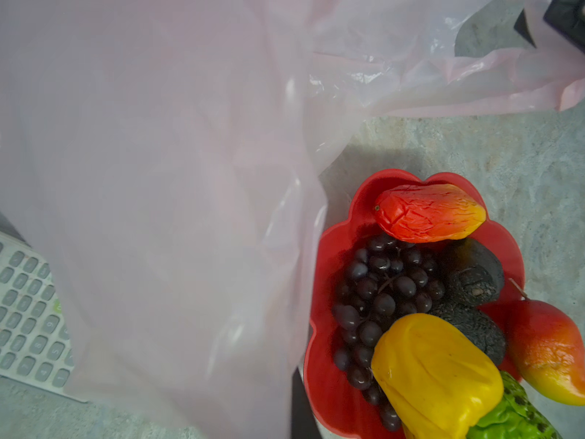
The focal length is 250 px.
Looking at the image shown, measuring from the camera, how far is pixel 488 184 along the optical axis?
335 mm

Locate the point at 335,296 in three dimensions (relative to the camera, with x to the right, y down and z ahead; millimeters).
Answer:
(40, 69, 234)

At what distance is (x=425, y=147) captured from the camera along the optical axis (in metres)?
0.31

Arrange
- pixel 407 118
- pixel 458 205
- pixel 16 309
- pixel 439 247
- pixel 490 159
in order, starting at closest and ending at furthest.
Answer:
1. pixel 16 309
2. pixel 458 205
3. pixel 439 247
4. pixel 407 118
5. pixel 490 159

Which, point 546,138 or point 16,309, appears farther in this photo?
point 546,138

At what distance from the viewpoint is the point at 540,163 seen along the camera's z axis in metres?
0.37

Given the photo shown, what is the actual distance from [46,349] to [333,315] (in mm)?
220

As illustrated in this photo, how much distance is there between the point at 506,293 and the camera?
26.1 centimetres

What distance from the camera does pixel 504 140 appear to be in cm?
35.3

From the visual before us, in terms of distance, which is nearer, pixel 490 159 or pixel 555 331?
pixel 555 331

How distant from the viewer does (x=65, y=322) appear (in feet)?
0.55

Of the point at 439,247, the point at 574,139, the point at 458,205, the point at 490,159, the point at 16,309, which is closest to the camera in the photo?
the point at 16,309

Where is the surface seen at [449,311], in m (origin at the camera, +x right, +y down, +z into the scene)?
(0.151, 0.084, 0.241)

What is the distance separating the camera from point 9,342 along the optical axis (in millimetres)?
159

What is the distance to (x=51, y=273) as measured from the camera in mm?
168

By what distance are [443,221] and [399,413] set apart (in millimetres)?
141

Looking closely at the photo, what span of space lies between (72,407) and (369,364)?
9.19 inches

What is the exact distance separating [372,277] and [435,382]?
8.6 centimetres

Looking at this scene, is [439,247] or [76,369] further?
[439,247]

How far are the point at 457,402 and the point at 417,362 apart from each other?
26 millimetres

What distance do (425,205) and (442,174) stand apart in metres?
0.06

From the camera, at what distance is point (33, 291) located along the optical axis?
16.5cm

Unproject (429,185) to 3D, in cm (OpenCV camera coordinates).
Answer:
(12.8, -3.0, 23.6)
